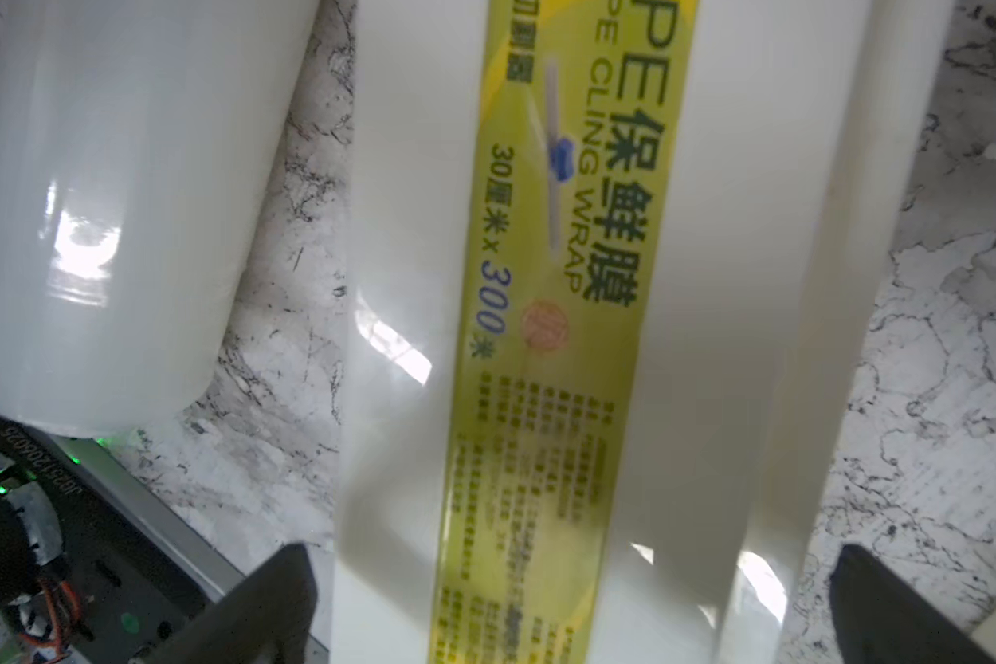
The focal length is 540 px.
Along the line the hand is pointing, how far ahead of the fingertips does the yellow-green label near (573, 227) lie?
0.5 in
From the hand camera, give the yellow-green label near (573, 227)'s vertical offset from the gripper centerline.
up: 2.3 in
